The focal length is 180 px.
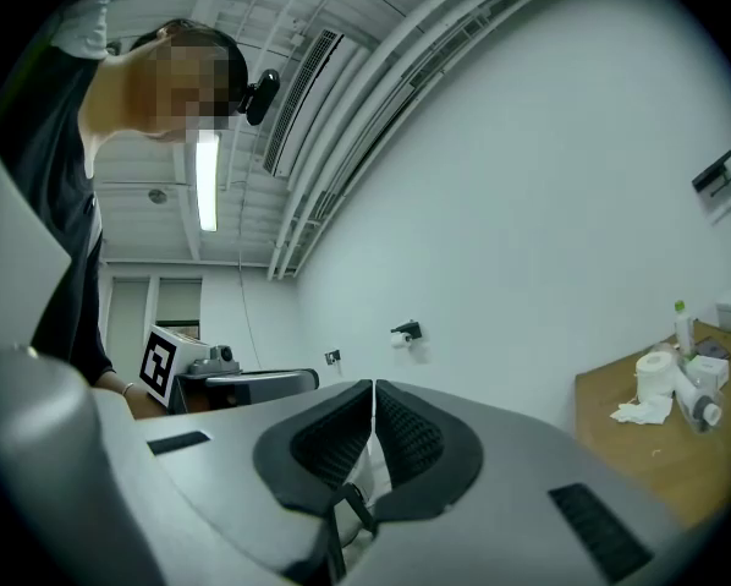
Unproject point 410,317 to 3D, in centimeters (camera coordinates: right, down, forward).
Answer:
(28.6, 15.8, 115.8)

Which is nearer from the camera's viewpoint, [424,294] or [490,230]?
[490,230]

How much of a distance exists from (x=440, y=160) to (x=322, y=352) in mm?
2309

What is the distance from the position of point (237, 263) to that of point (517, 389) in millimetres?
3415

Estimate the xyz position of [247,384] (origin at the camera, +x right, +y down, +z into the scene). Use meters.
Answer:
(-0.100, 0.077, 0.133)

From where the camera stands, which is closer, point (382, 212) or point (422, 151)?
point (422, 151)

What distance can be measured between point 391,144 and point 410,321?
139.0 centimetres

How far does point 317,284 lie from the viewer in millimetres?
2376

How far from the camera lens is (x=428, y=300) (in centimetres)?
104.7

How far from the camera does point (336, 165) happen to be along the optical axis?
4.661 feet

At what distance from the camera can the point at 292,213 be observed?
1816mm

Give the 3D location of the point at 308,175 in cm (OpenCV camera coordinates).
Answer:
(-51.0, -103.2, 143.1)

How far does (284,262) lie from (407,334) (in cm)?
225.0

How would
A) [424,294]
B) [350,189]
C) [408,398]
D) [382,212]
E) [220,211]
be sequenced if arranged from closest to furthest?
1. [408,398]
2. [424,294]
3. [382,212]
4. [350,189]
5. [220,211]

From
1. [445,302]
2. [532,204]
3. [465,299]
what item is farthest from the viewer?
[445,302]

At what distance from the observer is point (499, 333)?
2.360 ft

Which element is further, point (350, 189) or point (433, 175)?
point (350, 189)

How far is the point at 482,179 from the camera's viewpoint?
2.443 feet

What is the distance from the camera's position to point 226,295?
2438 millimetres

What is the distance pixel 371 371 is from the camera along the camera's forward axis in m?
1.489

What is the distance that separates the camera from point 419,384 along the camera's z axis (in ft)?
3.568

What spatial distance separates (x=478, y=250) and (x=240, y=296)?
304.4cm

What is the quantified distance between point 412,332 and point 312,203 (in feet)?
5.160
